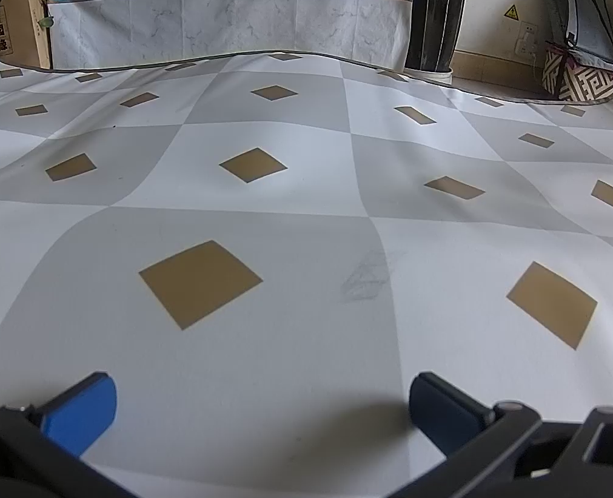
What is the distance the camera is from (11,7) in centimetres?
109.9

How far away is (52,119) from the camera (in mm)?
496

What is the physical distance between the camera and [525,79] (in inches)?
68.30

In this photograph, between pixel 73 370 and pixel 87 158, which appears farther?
pixel 87 158

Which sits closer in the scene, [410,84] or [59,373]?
[59,373]

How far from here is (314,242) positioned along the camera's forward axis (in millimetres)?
227

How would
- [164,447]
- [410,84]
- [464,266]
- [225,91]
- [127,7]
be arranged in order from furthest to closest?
[127,7]
[410,84]
[225,91]
[464,266]
[164,447]

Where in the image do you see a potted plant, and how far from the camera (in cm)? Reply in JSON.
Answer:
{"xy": [435, 7], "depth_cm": 134.1}

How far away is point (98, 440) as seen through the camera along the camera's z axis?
128 mm

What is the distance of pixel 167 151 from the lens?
1.273ft

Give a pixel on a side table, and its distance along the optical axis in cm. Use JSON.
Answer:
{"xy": [229, 7], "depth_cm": 130.1}

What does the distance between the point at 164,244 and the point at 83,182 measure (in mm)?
177

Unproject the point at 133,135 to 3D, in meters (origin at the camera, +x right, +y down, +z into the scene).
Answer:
(-0.172, -0.117, 0.423)

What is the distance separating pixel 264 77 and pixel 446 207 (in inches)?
13.39

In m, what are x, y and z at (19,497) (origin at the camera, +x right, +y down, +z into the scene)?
(-0.041, 0.036, 0.048)

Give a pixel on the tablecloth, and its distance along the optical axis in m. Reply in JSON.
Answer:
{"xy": [253, 219], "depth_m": 0.247}

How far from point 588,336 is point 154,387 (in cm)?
19.1

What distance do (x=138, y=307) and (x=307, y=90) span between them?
41.5 cm

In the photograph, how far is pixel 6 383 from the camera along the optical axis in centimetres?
14.0

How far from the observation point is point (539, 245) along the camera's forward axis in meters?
0.242
